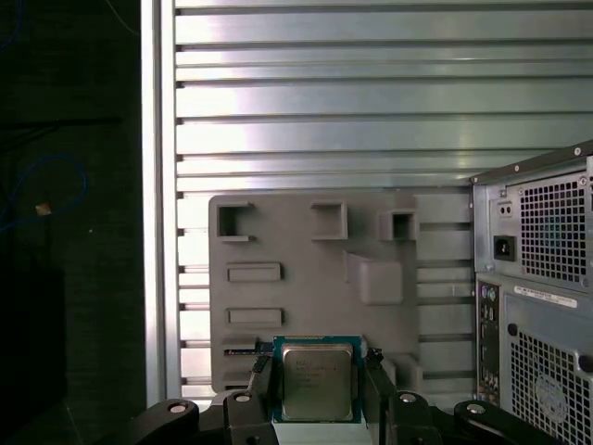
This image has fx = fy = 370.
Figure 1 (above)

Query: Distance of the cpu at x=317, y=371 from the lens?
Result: Approximately 151 millimeters.
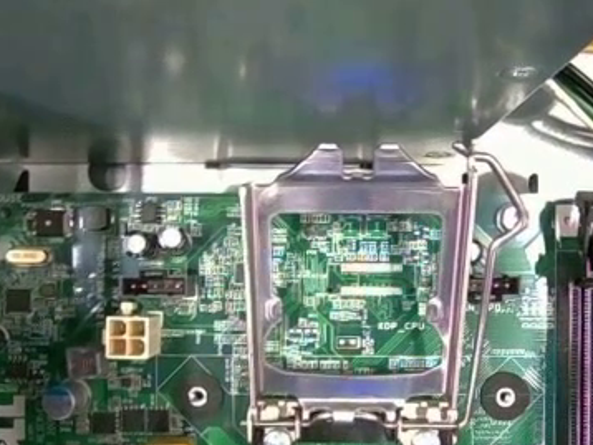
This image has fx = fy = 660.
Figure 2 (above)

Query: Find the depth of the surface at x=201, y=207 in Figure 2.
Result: Approximately 161 millimeters.
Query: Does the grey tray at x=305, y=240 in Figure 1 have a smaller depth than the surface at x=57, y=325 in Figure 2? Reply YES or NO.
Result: NO.
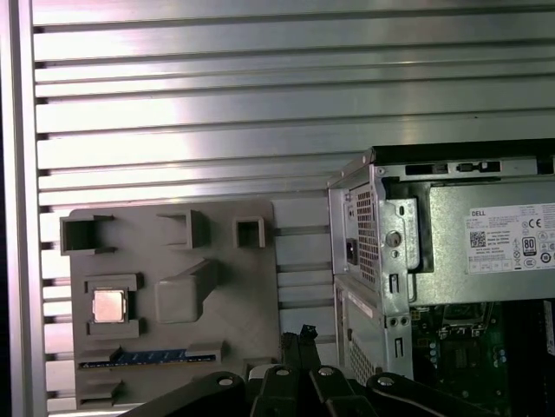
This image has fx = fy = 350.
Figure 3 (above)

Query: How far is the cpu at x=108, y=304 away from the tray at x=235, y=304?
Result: Approximately 130 millimeters.
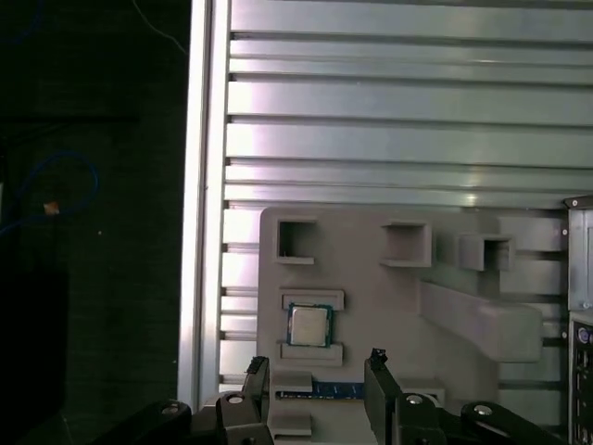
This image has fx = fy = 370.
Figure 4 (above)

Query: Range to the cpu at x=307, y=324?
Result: Approximately 316 millimeters.
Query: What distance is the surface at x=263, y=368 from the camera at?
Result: Approximately 143 millimeters.
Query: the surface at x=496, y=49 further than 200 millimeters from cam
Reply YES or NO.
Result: YES.
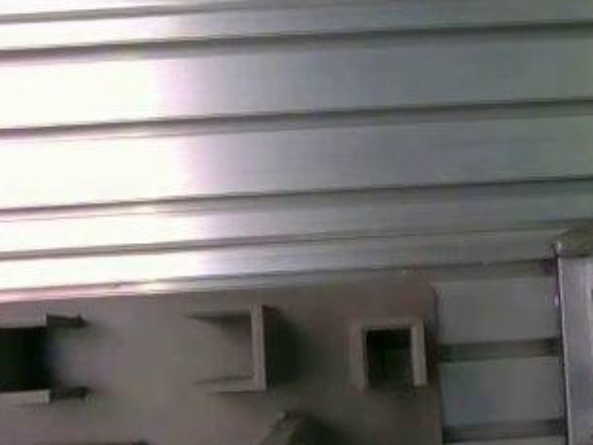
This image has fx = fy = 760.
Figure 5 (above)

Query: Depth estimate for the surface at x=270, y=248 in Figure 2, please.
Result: Approximately 157 millimeters.
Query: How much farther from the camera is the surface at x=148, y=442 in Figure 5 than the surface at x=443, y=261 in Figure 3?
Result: 145 millimeters.
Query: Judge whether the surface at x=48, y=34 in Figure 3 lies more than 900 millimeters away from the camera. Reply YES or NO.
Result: NO.
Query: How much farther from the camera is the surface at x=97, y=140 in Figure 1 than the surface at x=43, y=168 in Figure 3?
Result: 869 millimeters.
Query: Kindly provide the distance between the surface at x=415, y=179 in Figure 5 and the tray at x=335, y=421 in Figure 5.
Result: Approximately 126 millimeters.
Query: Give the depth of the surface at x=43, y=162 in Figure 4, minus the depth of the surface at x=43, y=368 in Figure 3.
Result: 841 millimeters.
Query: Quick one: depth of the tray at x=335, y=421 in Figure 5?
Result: Approximately 360 millimeters.
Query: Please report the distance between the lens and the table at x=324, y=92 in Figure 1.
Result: Approximately 396 millimeters.
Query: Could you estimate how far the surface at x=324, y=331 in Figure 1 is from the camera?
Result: Approximately 386 millimeters.
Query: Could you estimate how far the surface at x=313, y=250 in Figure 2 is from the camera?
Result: Approximately 159 millimeters.
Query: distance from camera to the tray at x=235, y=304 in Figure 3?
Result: Approximately 368 millimeters.
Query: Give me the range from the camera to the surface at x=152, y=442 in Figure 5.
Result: Approximately 365 millimeters.
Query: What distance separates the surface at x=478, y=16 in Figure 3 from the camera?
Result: Approximately 389 millimeters.
